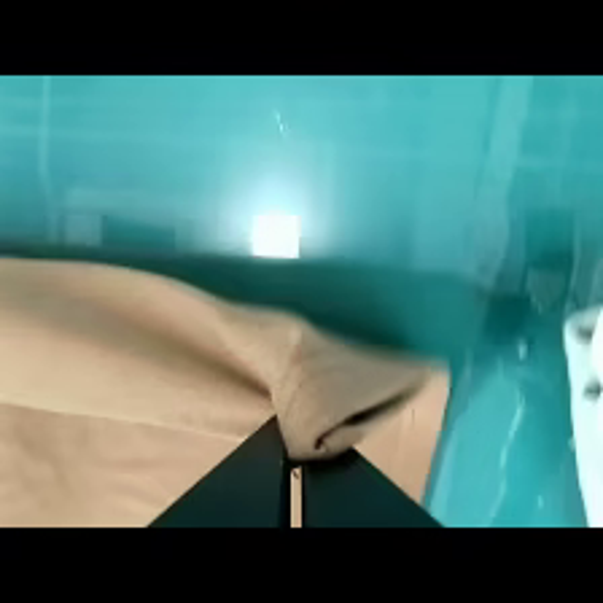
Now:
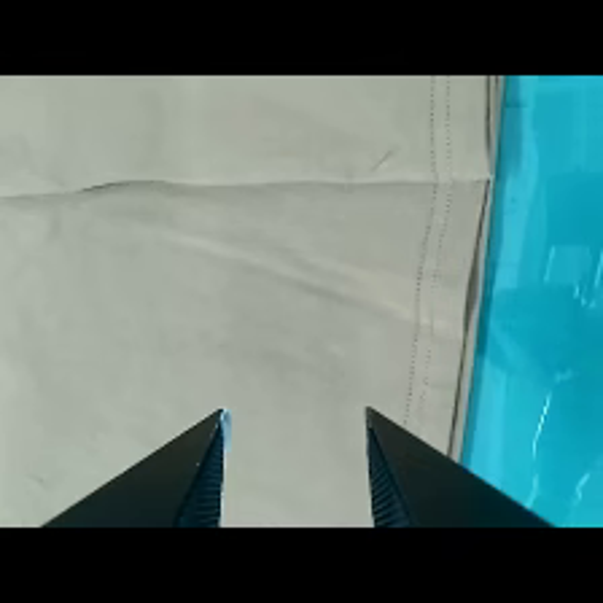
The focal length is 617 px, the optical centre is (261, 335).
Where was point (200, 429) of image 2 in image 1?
on the gripper
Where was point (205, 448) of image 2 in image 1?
on the gripper
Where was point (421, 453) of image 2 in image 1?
on the gripper
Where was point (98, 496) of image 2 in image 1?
on the gripper
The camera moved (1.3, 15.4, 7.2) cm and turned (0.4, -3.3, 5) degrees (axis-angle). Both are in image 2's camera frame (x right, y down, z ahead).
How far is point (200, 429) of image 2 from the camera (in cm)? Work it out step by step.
Match in image 1: it moves with the camera, so can't triangulate
Estimated depth ~ 15.2 cm
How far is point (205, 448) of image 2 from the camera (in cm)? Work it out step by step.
Match in image 1: it moves with the camera, so can't triangulate
Estimated depth ~ 14.0 cm
